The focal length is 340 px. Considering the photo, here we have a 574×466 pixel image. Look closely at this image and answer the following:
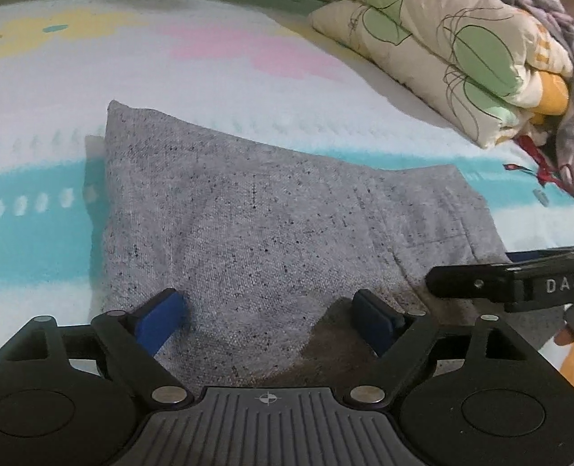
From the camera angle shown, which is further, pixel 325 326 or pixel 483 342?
pixel 325 326

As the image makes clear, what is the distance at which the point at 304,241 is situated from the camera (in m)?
0.170

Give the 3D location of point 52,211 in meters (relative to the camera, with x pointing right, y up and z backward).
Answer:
(-0.140, 0.012, -0.165)

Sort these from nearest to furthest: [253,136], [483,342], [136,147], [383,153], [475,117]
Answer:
[483,342]
[136,147]
[253,136]
[383,153]
[475,117]

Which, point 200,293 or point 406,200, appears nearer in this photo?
point 200,293

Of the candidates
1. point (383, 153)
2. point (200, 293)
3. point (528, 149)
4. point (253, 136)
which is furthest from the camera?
point (528, 149)

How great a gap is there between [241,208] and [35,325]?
0.113 meters

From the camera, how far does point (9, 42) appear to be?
1.058 feet

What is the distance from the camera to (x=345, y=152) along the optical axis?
12.23 inches

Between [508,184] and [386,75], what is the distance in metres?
0.321

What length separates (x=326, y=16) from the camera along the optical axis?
66.5 cm

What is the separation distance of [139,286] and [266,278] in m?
0.057

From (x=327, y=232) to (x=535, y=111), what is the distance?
0.595m

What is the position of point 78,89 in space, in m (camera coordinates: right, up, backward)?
(-0.210, 0.144, -0.269)

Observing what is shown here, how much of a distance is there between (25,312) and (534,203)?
0.583 m

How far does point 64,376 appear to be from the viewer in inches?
2.31

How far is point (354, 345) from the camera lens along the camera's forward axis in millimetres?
146

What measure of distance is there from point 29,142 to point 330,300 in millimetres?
249

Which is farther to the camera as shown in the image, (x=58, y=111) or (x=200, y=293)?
(x=58, y=111)

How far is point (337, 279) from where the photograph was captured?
6.46 inches

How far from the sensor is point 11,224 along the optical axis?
0.488ft

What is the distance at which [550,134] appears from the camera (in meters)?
0.565

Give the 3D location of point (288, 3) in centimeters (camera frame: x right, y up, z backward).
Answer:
(1.6, 77.5, -94.5)
